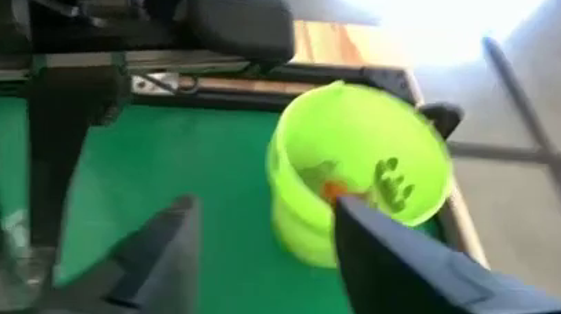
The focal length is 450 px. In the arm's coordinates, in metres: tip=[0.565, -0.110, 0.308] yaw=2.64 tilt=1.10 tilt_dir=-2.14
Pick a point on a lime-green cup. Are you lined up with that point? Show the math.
Lime-green cup: pixel (354, 139)
Going straight down, the gripper lands: below the image
Error right in the image ≈ 0.137 m
Error up in the image ≈ 0.251 m
Image right, in the arm's axes = (cos(yaw), sin(yaw)) = (cos(2.64), sin(2.64)) = (-0.877, 0.481)
Image up, in the arm's axes = (-sin(yaw), cos(yaw)) = (-0.481, -0.877)
Move = error right × image right + error up × image up = 0.137 × (-0.877, 0.481) + 0.251 × (-0.481, -0.877) = (-0.241, -0.154) m
New position = tip + move = (0.565, -0.110) + (-0.241, -0.154) = (0.324, -0.264) m
Length of the move = √((-0.241)² + (-0.154)²) = 0.286 m
Lined up (within 0.02 m)? 0.286 ≥ 0.02, so no
